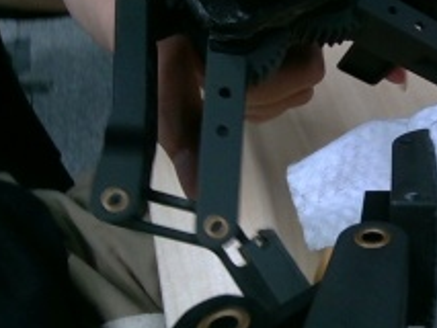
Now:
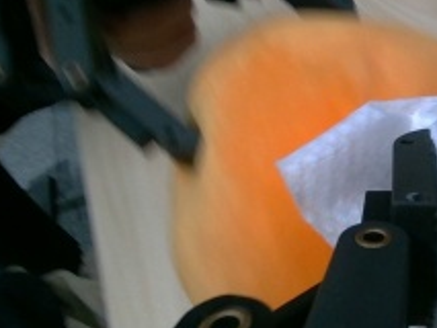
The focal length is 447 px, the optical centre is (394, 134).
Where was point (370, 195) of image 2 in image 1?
on the gripper
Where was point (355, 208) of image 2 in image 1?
out of view
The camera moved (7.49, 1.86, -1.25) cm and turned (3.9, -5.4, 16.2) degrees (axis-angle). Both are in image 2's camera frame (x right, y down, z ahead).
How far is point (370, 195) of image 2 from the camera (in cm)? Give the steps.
Match in image 1: it moves with the camera, so can't triangulate
Depth ≈ 9.1 cm
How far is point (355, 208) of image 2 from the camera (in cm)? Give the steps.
Match in image 1: out of view, so can't triangulate
Depth ≈ 11.2 cm
